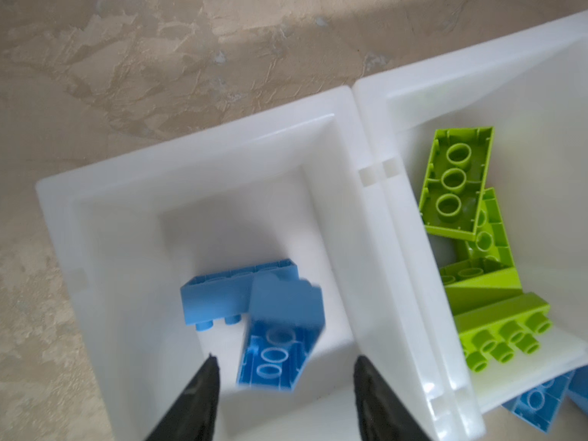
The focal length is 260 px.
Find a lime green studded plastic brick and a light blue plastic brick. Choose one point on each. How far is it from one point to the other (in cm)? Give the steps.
Lime green studded plastic brick: at (451, 201), depth: about 15.7 cm
Light blue plastic brick: at (215, 296), depth: about 13.6 cm
Gap across the image: about 14.7 cm
Depth gap = 15.7 - 13.6 = 2.1 cm
Straight-line distance = sqrt(gap across the image^2 + depth gap^2) = sqrt(14.7^2 + 2.1^2) = 14.8 cm
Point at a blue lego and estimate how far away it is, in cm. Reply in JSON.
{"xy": [535, 405], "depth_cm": 18.2}
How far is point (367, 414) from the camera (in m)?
0.09
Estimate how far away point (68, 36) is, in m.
0.17
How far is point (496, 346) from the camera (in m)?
0.14
